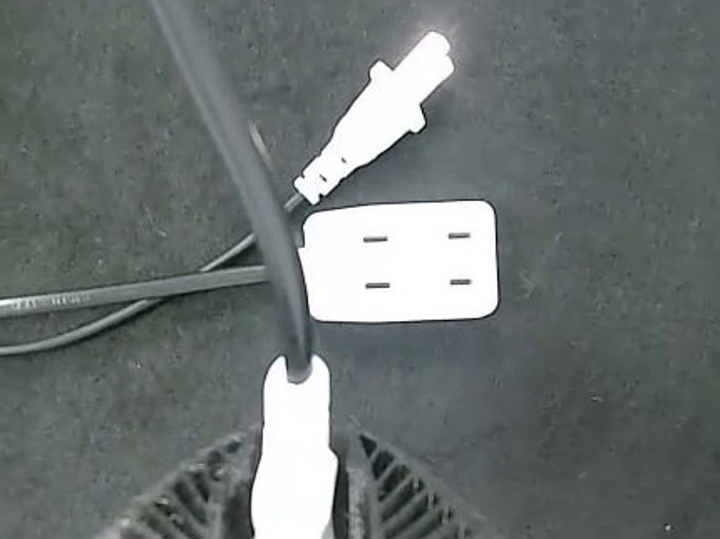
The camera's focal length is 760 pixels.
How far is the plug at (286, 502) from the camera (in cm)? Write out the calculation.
Physical span ≈ 1.3 cm
Edges: (251, 498), (334, 508)
Span in the image = √((334 − 251)² + (508 − 498)²) = 84 px
Distance from the camera = focal length × physical span / span in the image = 760 × 1.3 / 84 = 11.8 cm
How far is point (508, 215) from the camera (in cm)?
21.1
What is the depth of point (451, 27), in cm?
21.1
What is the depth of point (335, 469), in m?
0.123
